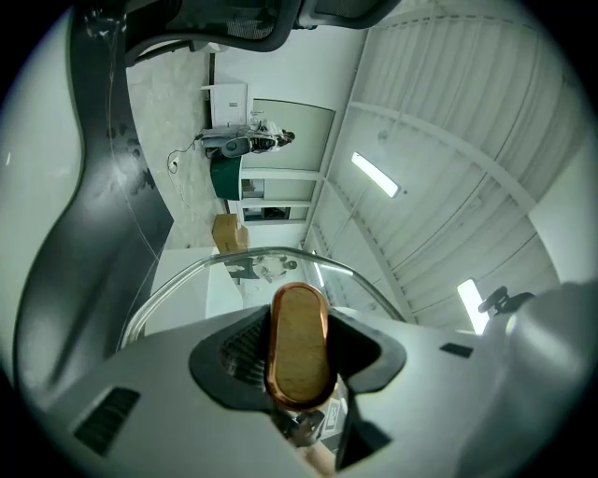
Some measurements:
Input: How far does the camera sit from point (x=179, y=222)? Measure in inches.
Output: 53.5in
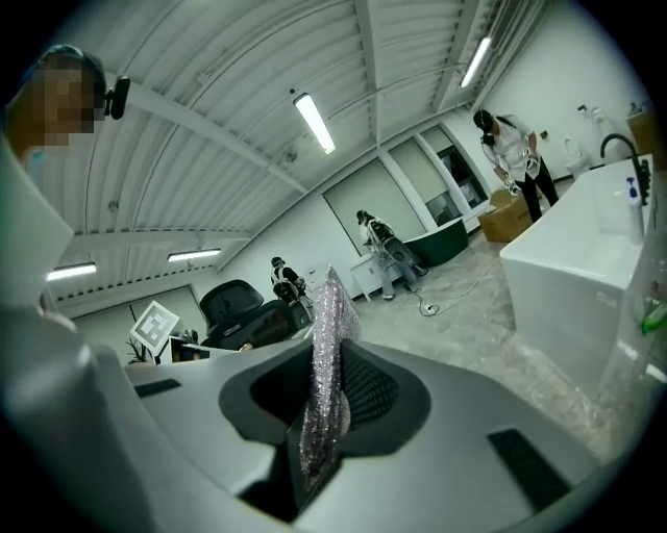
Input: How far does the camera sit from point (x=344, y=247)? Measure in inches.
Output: 137.9in
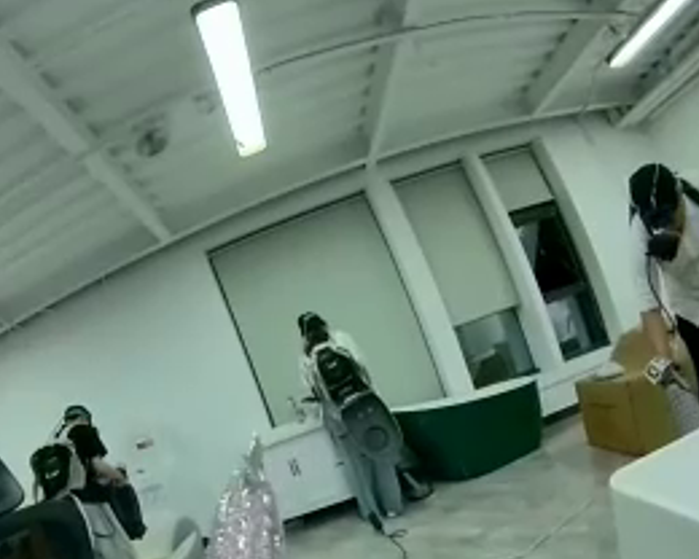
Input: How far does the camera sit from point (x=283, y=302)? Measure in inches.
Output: 143.8in
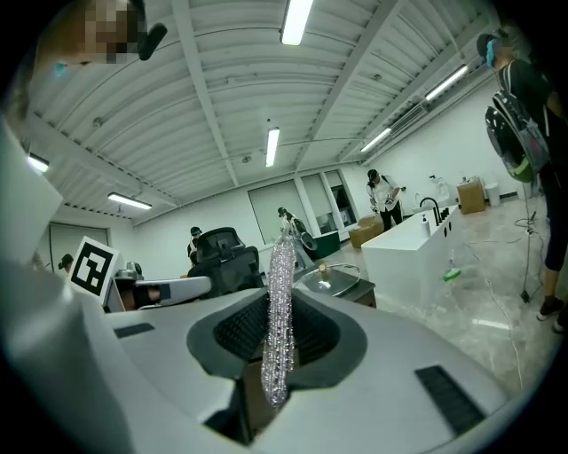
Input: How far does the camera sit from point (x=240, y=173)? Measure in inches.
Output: 136.5in
